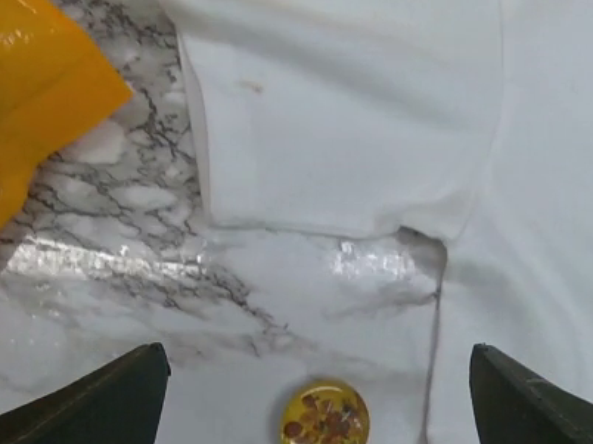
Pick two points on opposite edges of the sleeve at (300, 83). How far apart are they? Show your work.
Physical size ≈ 15.5 cm
Edges: (186, 83), (500, 83)
Size in the image = 500 - 186 = 314 px
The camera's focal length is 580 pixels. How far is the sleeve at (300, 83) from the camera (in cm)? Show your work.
Depth = focal length × physical size / size in the image = 580 × 15.5 / 314 = 28.6 cm
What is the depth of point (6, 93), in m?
0.193
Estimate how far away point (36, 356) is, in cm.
23.8
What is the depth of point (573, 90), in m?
0.303
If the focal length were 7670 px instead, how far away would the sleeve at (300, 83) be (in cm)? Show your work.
Depth = focal length × physical size / size in the image = 7670 × 15.5 / 314 = 378.6 cm
